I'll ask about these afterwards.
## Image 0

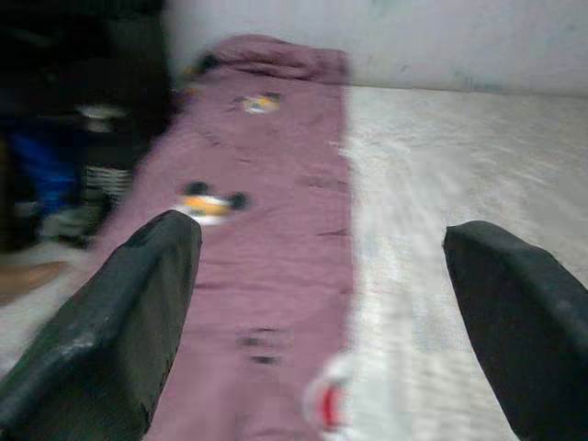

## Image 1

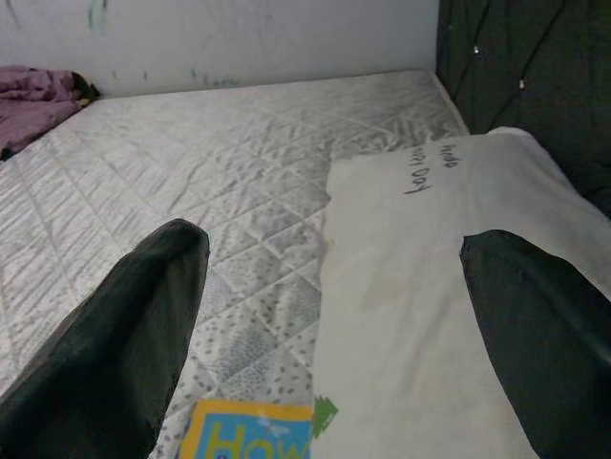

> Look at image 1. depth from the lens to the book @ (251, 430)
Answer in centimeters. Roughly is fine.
42
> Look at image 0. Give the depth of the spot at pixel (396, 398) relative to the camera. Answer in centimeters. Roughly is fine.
42
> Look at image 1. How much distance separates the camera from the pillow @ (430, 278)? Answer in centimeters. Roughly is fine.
35
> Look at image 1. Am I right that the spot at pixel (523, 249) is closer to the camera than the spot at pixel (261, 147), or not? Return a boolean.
True
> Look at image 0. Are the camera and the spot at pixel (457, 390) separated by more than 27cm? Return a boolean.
True
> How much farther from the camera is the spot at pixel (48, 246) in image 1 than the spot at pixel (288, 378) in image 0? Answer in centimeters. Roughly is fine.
32
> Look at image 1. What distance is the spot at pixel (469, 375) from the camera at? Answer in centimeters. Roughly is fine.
27
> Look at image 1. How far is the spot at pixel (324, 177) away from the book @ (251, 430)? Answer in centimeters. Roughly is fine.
52
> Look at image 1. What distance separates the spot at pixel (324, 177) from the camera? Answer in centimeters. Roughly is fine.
82
